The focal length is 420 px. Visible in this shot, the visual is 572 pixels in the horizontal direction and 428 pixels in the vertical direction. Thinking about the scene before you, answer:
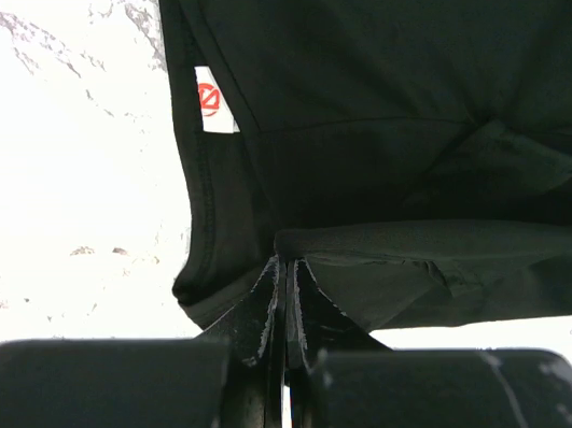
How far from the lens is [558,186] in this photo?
0.22 meters

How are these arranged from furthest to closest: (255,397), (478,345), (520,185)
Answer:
(478,345), (520,185), (255,397)

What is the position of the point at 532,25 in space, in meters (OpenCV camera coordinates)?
(0.114, -0.087, 0.191)

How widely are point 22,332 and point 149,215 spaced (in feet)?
0.37

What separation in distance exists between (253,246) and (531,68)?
165 mm

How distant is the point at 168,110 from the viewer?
0.665ft

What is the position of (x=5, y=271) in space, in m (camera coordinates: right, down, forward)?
(-0.154, 0.032, 0.232)

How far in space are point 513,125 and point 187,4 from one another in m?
0.17

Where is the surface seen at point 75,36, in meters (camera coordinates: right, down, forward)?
(-0.093, -0.079, 0.186)

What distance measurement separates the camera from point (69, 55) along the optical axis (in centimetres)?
18.9

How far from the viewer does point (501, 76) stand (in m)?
0.20

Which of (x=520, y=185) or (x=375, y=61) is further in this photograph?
(x=520, y=185)

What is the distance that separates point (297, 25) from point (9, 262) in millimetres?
196

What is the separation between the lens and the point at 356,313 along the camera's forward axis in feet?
0.82

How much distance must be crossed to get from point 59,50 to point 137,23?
3.7 centimetres

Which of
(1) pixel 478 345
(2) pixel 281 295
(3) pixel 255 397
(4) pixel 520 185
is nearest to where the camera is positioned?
(3) pixel 255 397

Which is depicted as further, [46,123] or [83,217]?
[83,217]

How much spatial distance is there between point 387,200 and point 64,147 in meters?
0.17

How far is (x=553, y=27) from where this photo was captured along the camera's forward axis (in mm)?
192

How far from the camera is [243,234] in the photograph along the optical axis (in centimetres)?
22.8

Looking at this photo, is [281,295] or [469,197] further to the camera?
[469,197]

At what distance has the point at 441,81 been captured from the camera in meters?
0.20

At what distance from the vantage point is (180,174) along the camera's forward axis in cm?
21.6
